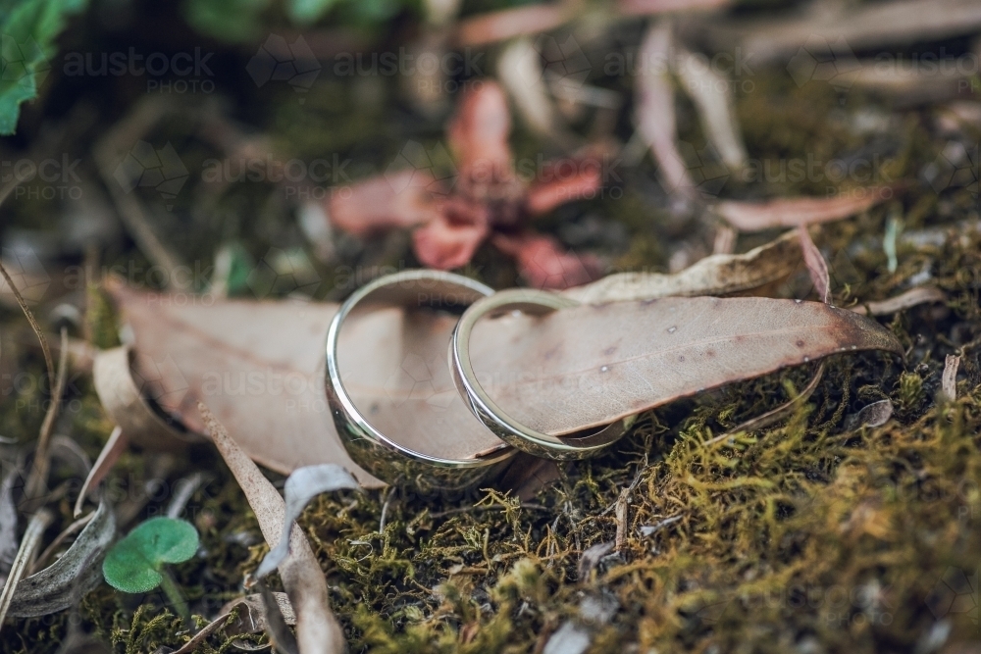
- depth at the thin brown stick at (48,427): 11.3 cm
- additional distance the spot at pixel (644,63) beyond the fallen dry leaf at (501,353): 3.4 cm
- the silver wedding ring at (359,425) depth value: 10.0 cm
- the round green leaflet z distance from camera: 10.4 cm
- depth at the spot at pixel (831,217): 11.9 cm
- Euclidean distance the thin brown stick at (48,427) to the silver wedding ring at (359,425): 3.6 cm
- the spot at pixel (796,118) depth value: 13.6 cm
